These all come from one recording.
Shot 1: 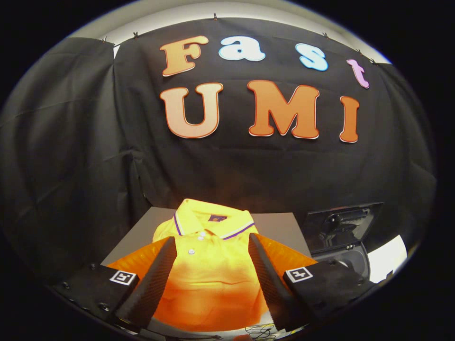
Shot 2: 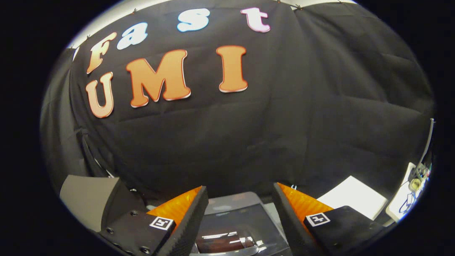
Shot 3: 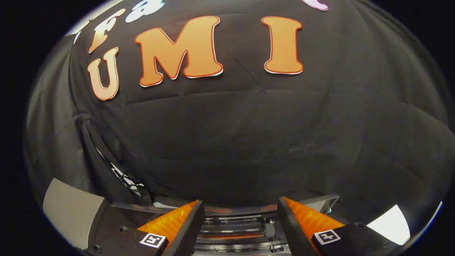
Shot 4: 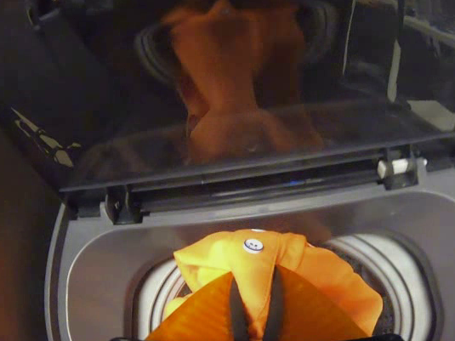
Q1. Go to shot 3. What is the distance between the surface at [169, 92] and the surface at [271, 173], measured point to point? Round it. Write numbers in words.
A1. seventy-six centimetres

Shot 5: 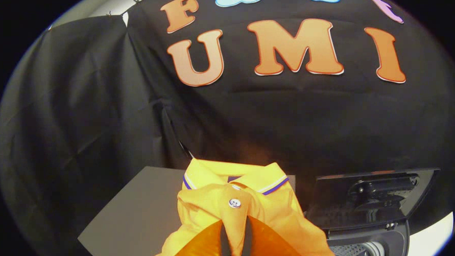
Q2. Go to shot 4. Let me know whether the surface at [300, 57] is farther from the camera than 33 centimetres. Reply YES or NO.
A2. NO

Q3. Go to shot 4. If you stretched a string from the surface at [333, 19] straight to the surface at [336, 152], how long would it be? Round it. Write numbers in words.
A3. thirteen centimetres

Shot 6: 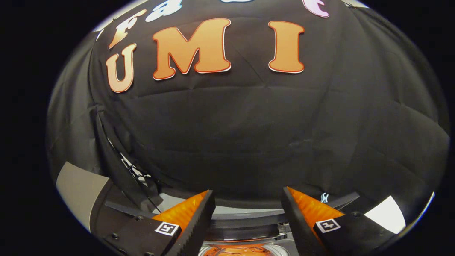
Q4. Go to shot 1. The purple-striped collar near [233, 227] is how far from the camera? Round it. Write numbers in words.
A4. thirty-one centimetres

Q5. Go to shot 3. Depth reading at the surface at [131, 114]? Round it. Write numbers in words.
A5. sixty-eight centimetres

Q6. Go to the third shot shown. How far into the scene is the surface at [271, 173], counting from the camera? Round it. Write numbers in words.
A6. eighty-four centimetres

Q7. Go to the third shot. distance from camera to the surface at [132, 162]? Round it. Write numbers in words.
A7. ninety centimetres

